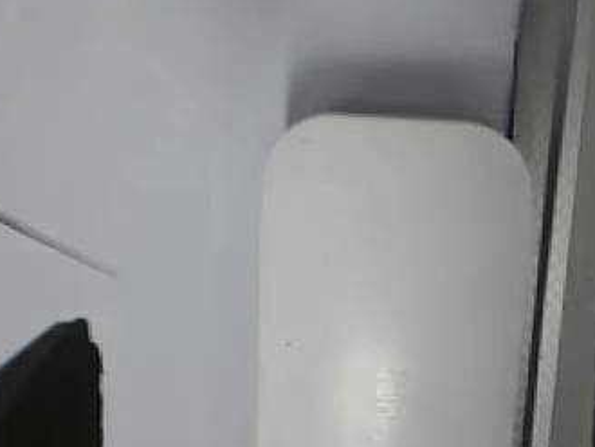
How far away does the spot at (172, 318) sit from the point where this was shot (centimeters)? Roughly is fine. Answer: 25
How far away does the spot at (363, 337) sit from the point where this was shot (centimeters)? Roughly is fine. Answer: 24
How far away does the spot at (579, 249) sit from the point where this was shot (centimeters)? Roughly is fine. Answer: 23
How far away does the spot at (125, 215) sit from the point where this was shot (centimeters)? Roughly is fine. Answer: 25
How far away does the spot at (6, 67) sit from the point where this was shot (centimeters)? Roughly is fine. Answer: 24
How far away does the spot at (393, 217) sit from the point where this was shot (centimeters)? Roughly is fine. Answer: 23
